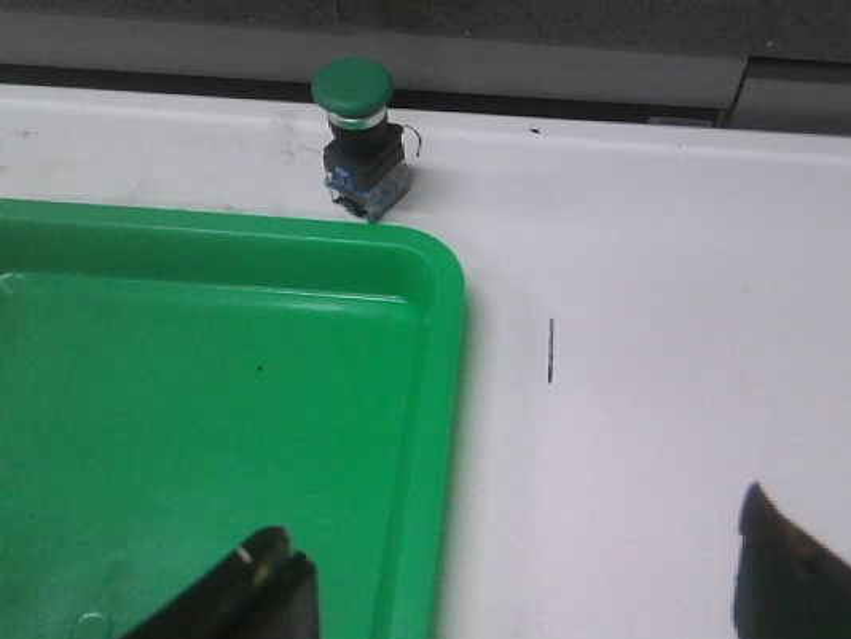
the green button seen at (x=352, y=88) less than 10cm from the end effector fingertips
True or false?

False

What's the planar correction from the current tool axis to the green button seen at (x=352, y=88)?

7.6cm to the left, 6.2cm up

